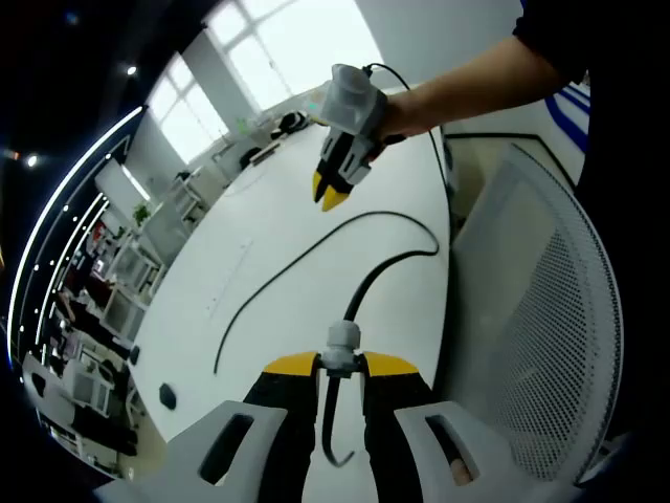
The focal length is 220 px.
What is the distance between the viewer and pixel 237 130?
2373 mm

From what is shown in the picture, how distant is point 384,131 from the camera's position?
0.738 ft

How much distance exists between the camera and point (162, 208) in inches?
43.83

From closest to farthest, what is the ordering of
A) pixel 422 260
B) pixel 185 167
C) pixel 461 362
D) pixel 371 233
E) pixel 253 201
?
pixel 461 362 < pixel 422 260 < pixel 371 233 < pixel 253 201 < pixel 185 167

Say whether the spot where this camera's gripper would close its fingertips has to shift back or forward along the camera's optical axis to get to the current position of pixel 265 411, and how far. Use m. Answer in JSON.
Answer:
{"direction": "back", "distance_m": 0.063}

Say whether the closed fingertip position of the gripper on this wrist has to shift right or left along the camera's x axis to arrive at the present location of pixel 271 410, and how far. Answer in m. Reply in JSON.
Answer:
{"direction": "left", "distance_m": 0.024}

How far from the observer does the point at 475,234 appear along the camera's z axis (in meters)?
0.30

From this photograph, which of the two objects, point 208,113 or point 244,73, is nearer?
point 244,73

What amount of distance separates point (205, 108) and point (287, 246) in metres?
3.03

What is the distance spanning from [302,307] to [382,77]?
7.144 feet

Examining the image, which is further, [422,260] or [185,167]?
[185,167]

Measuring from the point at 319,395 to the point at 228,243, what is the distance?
0.62 m

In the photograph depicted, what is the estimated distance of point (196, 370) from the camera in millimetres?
432

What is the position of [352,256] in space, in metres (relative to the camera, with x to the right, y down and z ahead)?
(0.028, 0.007, 0.475)

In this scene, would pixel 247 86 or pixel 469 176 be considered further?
pixel 247 86

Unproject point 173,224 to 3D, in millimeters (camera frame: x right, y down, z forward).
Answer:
(-1102, -187, 1167)

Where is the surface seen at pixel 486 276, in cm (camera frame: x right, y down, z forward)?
(20.8, 3.3, 26.3)

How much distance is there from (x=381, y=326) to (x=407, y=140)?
2.192 ft

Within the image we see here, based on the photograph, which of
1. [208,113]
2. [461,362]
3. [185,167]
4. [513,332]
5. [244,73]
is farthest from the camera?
[185,167]

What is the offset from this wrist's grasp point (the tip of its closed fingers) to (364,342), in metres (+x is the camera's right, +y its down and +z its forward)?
(0.039, 0.089, 0.231)

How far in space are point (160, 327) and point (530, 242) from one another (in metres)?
1.05

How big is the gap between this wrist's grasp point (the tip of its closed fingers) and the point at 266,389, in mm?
58

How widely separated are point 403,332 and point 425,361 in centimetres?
6.1

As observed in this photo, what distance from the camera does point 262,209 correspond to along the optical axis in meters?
0.79

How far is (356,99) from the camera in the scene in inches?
6.90

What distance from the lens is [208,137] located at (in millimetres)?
2557

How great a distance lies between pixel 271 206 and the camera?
0.77 meters
